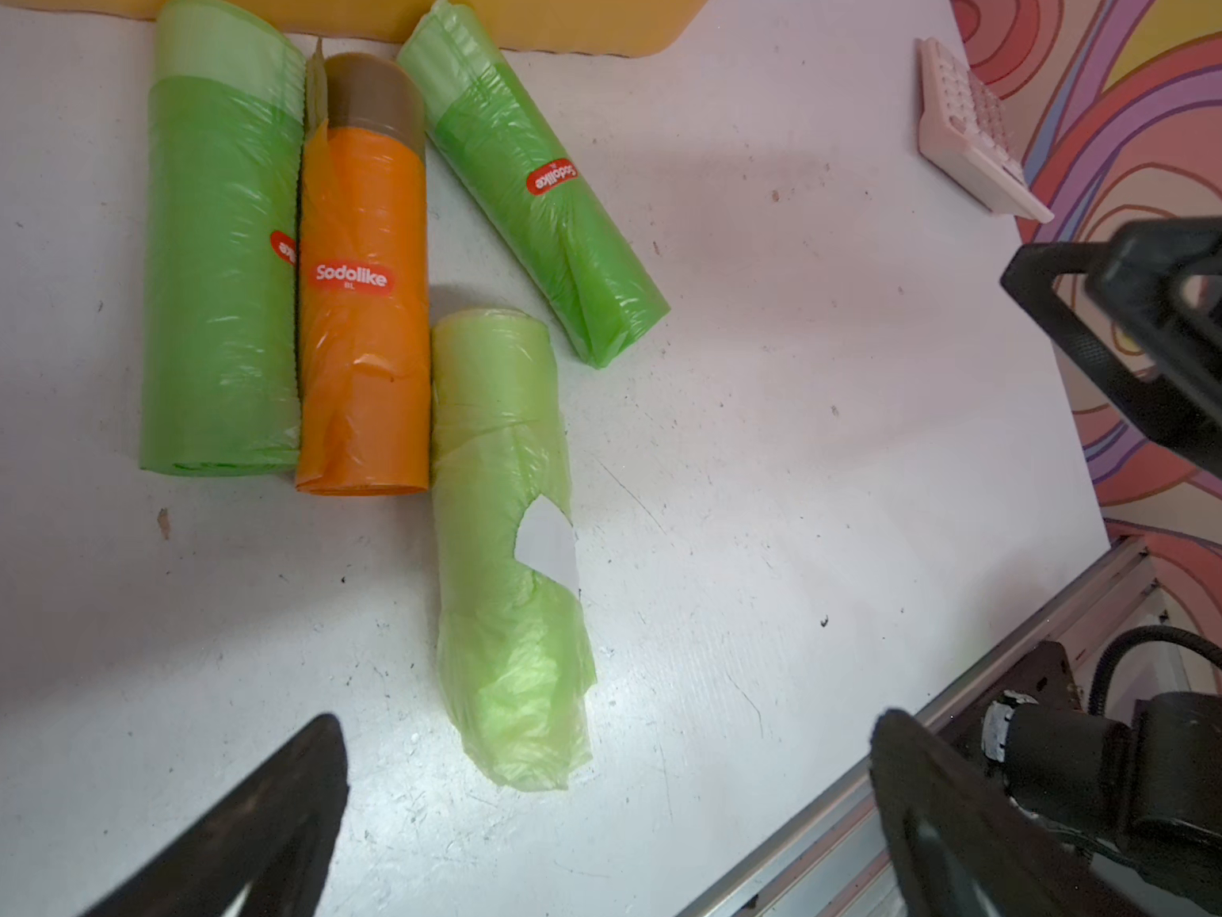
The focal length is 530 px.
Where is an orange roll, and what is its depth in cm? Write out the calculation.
Location: (364, 348)
Opposite edges: (362, 495), (369, 53)
Size in the image = sqrt((369 - 362)^2 + (495 - 53)^2) = 442 px
Real size ≈ 14.8 cm
Depth = focal length * real size / size in the image = 530 * 14.8 / 442 = 17.7 cm
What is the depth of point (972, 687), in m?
0.356
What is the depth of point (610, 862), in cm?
23.0
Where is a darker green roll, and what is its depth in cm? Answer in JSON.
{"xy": [217, 292], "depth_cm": 16.3}
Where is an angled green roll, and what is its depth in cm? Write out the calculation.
Location: (538, 201)
Opposite edges: (481, 210), (567, 153)
Size in the image = sqrt((567 - 481)^2 + (210 - 153)^2) = 103 px
Real size ≈ 4.3 cm
Depth = focal length * real size / size in the image = 530 * 4.3 / 103 = 22.1 cm
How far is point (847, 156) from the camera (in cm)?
38.8
